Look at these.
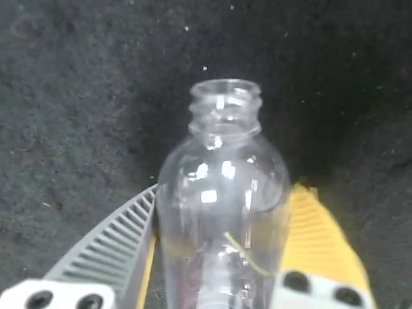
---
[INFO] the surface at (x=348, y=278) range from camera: 7.9 centimetres
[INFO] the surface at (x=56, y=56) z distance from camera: 9.9 centimetres
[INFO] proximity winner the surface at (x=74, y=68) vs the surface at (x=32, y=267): the surface at (x=74, y=68)
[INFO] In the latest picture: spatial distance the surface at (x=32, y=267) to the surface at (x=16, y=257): 0.8 centimetres
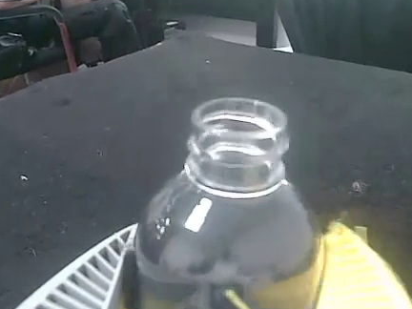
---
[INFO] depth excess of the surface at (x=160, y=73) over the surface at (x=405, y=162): 16.1 centimetres
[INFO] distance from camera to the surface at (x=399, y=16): 78.1 centimetres
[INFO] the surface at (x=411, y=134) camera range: 31.9 centimetres
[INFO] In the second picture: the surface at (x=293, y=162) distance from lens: 28.8 centimetres
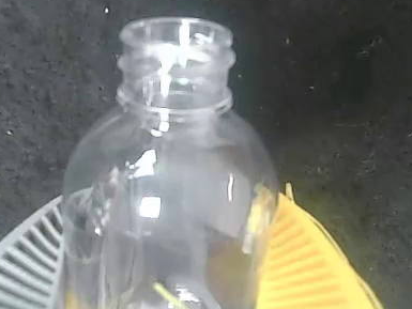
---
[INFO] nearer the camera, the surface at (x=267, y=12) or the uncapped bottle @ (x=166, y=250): the uncapped bottle @ (x=166, y=250)
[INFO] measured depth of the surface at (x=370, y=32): 13.4 centimetres
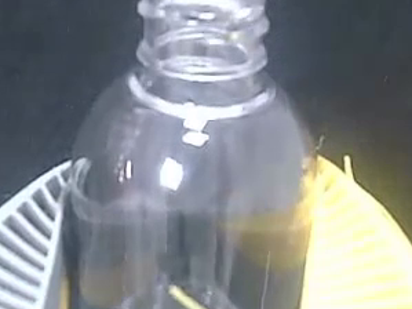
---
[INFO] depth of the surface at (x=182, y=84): 10.1 centimetres
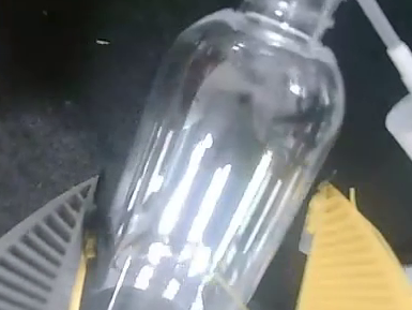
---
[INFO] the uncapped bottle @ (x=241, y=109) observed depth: 10.0 centimetres
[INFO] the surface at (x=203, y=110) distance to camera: 10.1 centimetres
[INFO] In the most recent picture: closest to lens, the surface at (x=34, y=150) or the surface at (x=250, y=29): the surface at (x=250, y=29)
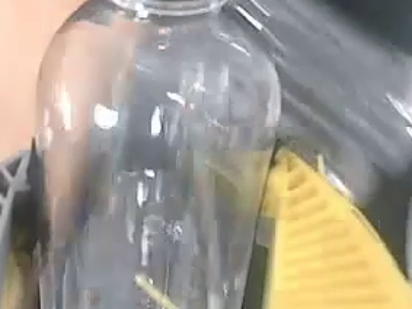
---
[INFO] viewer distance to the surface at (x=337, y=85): 31.5 centimetres
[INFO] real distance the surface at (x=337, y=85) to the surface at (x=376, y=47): 2.5 centimetres
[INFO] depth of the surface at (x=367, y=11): 31.4 centimetres
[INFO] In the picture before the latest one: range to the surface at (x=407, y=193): 15.6 centimetres
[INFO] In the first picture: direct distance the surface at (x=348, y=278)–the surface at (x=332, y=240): 1.5 centimetres
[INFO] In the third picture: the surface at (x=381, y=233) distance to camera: 16.6 centimetres
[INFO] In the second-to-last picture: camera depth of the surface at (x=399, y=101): 14.5 centimetres
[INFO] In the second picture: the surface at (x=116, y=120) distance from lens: 35.3 centimetres
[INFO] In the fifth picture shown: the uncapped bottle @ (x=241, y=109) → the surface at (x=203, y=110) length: 0.8 centimetres
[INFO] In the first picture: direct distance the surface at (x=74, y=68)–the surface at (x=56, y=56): 0.7 centimetres
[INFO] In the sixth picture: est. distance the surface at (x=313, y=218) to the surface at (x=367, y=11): 22.1 centimetres
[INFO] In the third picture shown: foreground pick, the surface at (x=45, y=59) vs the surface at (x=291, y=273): the surface at (x=291, y=273)
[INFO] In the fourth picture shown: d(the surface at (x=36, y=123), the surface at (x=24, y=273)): 11.3 centimetres
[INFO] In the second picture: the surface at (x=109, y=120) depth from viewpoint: 35.3 centimetres
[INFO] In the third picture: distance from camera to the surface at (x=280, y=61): 13.6 centimetres
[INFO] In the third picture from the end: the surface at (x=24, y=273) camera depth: 9.9 centimetres
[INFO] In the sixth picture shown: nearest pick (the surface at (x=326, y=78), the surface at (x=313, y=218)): the surface at (x=313, y=218)
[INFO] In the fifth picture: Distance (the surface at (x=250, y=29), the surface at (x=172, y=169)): 3.4 centimetres
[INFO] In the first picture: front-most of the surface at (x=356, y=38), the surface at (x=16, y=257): the surface at (x=356, y=38)
